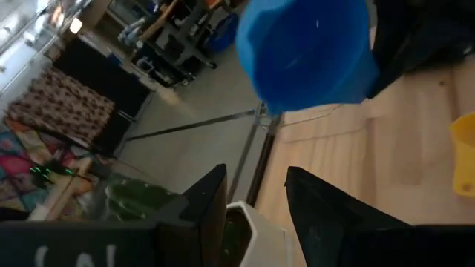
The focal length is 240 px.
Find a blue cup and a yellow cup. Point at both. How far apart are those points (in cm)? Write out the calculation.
Blue cup: pixel (302, 38), depth ≈ 16.5 cm
Yellow cup: pixel (462, 127), depth ≈ 36.7 cm
Difference across the image ≈ 30.6 cm
Depth difference = 36.7 - 16.5 = 20.2 cm
Distance = √(difference across the image² + depth difference²) = √(30.6² + 20.2²) = 36.7 cm
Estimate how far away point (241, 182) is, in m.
1.956
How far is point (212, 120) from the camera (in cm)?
285.0
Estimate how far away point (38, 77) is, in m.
3.587
